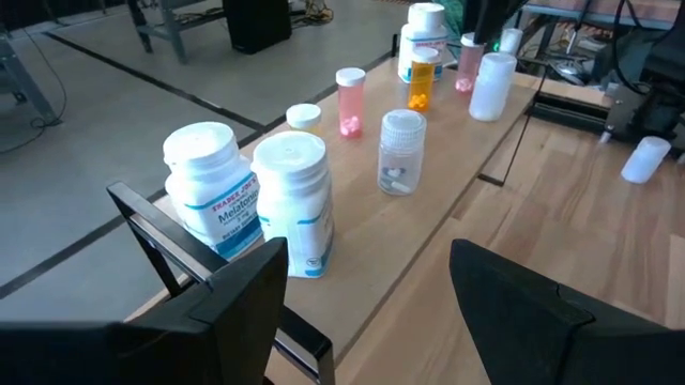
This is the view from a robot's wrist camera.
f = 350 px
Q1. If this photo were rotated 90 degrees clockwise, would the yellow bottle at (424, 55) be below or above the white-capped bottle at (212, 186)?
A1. Below

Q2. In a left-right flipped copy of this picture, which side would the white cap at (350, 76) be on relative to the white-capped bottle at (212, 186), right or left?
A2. Left

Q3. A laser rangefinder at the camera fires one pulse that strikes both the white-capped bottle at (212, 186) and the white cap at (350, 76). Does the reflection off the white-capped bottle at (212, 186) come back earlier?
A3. Yes

